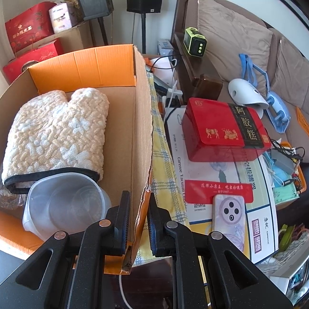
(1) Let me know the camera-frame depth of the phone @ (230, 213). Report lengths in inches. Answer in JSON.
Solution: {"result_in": 9.4}
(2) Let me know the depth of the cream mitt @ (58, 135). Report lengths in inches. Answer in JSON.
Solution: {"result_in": 5.9}
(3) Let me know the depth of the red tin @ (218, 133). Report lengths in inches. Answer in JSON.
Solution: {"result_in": 9.9}
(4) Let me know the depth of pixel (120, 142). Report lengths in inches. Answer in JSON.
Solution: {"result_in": 8.1}
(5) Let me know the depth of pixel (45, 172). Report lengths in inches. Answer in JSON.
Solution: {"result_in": 4.8}
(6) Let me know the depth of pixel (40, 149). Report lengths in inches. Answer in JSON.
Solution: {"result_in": 5.2}
